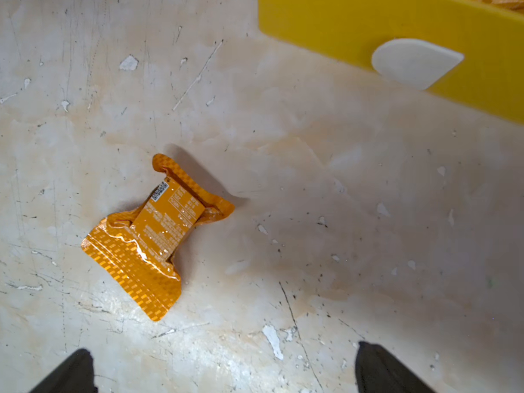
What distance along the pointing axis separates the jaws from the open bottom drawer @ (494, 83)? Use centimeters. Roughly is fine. 11
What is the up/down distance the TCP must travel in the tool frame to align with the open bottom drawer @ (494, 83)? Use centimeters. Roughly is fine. 7 up
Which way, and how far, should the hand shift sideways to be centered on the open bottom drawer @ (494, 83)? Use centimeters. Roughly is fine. 15 right
